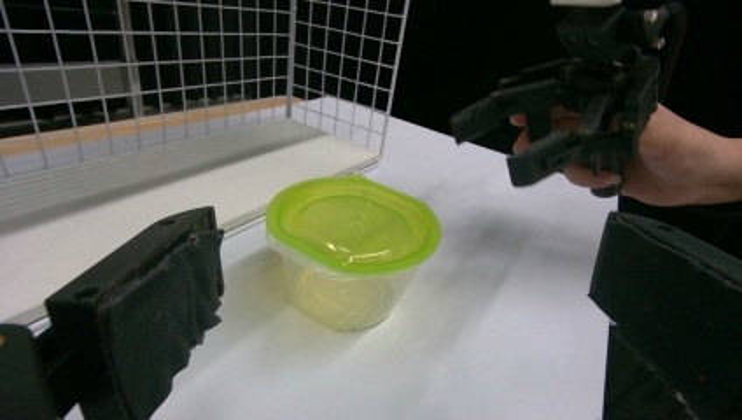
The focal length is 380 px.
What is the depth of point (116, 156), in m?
0.349
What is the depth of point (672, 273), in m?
0.069
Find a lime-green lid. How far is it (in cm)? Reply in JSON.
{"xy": [364, 230], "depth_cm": 25.6}
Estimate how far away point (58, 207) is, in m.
0.271
